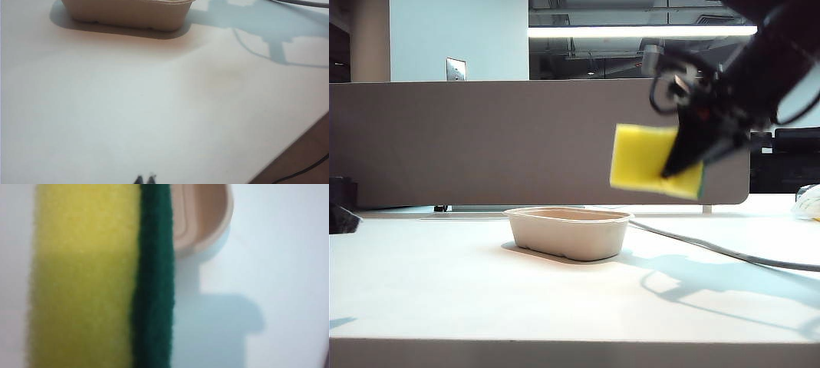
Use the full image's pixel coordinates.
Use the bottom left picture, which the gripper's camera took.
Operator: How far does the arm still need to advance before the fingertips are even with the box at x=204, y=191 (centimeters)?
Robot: That'd be 16.5 cm.
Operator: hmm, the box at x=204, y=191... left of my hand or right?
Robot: Right!
